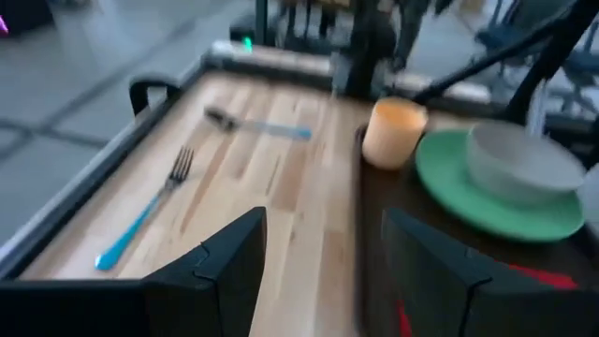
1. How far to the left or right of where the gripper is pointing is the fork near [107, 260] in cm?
23.4 centimeters left to line up with the fork near [107, 260].
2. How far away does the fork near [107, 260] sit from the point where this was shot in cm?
It's roughly 34.5 centimeters from the lens.
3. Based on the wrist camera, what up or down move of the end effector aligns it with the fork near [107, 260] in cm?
Go 15.9 centimeters down.
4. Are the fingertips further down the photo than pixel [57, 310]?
No.
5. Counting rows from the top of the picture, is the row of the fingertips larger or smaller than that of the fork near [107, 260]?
The row number is smaller for the fingertips.
